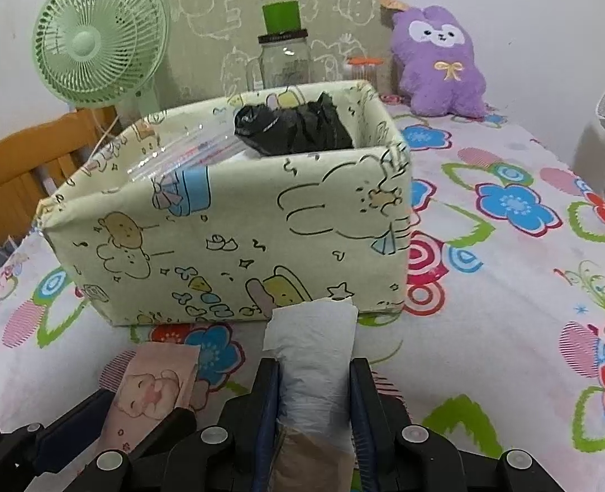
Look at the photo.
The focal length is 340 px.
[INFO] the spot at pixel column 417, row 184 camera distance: 0.298 m
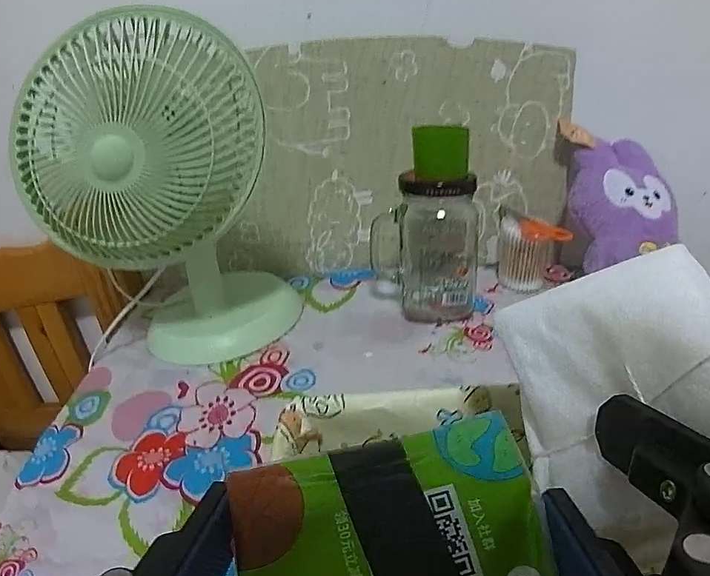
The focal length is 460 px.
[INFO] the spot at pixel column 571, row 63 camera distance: 0.450 m
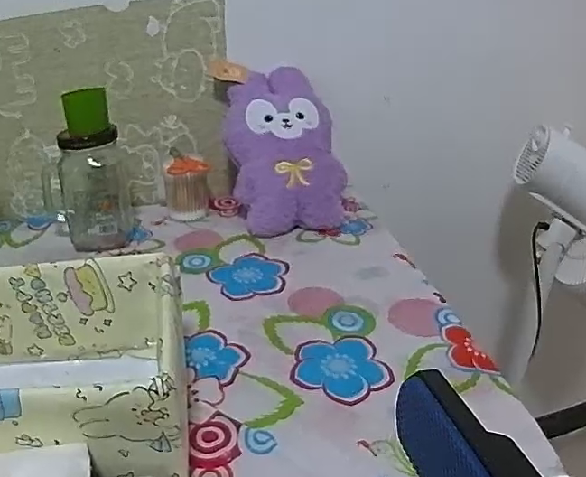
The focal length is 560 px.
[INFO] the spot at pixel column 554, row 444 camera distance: 1.231 m
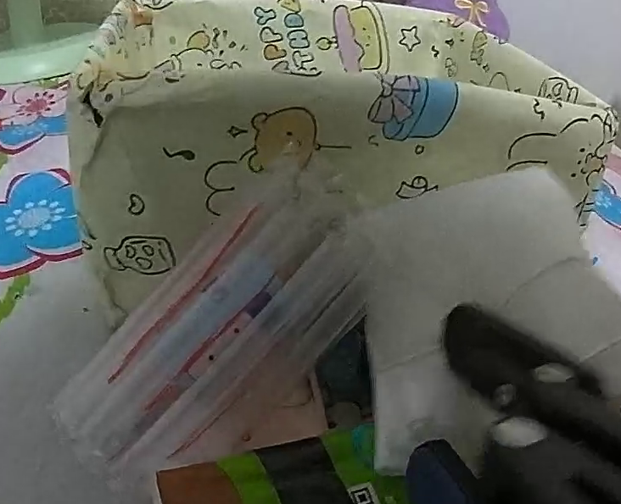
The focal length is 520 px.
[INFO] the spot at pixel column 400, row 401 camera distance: 0.127 m
